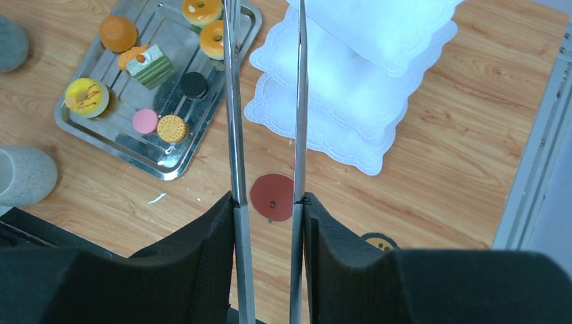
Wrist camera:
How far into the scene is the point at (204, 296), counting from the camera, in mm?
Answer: 81 millimetres from the camera.
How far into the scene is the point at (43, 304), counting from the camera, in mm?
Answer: 31 millimetres from the camera.
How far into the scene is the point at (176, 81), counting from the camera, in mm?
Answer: 517 millimetres from the camera.
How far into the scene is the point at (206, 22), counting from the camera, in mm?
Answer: 502 millimetres from the camera.
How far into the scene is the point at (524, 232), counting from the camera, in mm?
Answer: 502 millimetres from the camera.
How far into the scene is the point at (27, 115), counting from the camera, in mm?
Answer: 514 millimetres from the camera.
